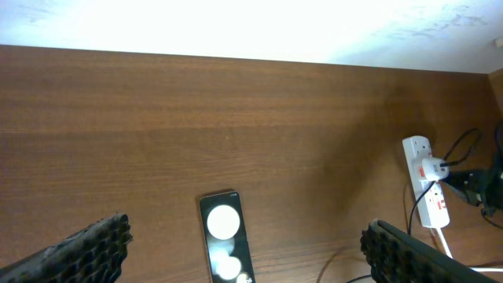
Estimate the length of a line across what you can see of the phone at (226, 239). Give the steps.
True size ≈ 6.9 cm
Edge pixels: (206, 243), (246, 236)
Size in pixels = √((246 - 206)² + (243 - 236)²) = 41 px
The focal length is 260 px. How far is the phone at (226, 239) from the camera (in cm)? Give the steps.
Distance = focal length × true size / size in pixels = 260 × 6.9 / 41 = 43.8 cm
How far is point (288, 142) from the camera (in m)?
0.517
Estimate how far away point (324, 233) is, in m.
0.493
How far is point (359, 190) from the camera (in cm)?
54.1
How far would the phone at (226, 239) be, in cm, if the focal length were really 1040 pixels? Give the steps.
Distance = focal length × true size / size in pixels = 1040 × 6.9 / 41 = 175.0 cm
